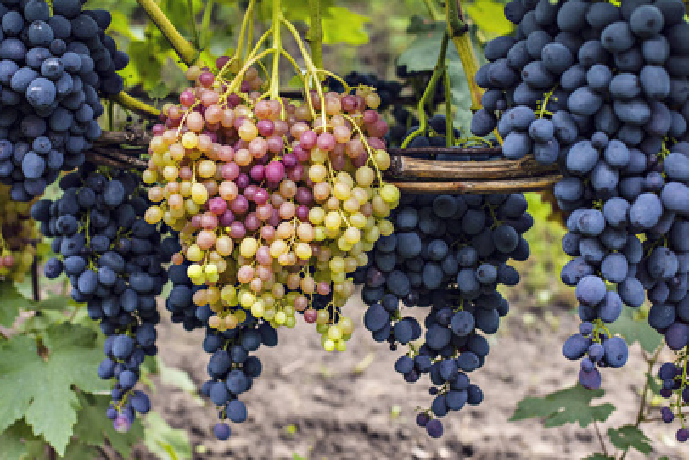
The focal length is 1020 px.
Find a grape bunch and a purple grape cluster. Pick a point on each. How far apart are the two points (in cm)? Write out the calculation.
Grape bunch: pixel (272, 197), depth ≈ 67.9 cm
Purple grape cluster: pixel (34, 82), depth ≈ 69.0 cm
Gap in the image plane ≈ 18.0 cm
Depth gap = 69.0 − 67.9 = 1.1 cm
Straight-line distance = √(gap in the image plane² + depth gap²) = √(18.0² + 1.1²) = 18.0 cm
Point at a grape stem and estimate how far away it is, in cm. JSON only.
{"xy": [275, 39], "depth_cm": 70.9}
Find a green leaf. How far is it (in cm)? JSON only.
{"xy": [44, 381], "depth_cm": 94.5}
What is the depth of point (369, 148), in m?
0.683
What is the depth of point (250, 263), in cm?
68.3
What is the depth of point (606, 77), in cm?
60.6
